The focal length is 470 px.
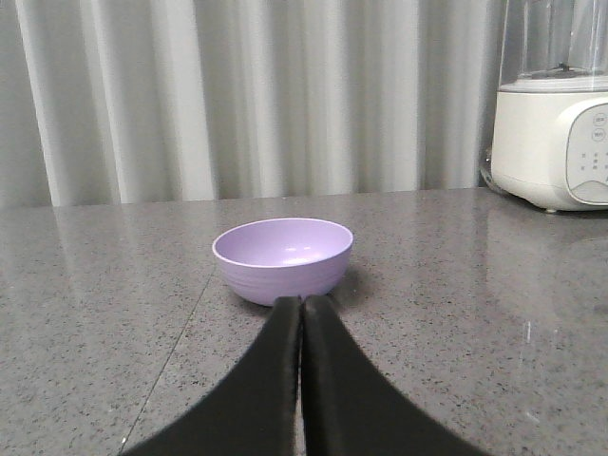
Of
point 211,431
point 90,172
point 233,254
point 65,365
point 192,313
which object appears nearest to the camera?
point 211,431

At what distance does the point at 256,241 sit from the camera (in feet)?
1.62

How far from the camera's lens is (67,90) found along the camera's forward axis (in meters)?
0.82

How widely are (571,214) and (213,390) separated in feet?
2.26

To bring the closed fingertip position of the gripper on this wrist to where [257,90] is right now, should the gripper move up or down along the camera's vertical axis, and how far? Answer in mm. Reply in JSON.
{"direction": "up", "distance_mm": 236}

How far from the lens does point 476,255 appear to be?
533 mm

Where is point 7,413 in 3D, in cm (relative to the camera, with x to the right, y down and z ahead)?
(-19.7, 13.3, 31.4)

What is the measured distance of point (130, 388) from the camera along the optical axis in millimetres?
333

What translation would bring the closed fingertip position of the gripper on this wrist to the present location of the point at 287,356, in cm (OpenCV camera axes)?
(-0.3, -0.4, -3.4)

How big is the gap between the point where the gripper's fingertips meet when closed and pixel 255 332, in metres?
0.28

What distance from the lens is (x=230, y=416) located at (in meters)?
0.07

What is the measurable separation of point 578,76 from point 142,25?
26.50 inches

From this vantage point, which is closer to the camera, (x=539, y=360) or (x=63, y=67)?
(x=539, y=360)

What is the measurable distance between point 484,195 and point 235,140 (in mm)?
435

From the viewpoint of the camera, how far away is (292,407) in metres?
0.07

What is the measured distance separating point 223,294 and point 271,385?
401mm

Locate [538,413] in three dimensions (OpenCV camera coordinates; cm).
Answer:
(14.1, 12.2, 28.8)

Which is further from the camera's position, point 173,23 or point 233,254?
point 173,23

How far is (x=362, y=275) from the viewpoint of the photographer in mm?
491

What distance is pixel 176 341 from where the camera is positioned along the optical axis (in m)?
0.39

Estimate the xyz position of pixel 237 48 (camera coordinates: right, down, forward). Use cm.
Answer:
(-11.1, -27.5, 79.2)

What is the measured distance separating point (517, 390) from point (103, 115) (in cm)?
78.2

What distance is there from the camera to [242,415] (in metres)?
0.07

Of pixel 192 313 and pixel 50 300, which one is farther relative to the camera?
pixel 50 300

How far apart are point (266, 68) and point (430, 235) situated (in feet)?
1.29

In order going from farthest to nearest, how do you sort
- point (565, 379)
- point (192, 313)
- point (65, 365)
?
point (192, 313) → point (65, 365) → point (565, 379)

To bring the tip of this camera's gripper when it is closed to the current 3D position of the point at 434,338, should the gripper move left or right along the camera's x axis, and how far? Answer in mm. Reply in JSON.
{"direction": "right", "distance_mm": 102}
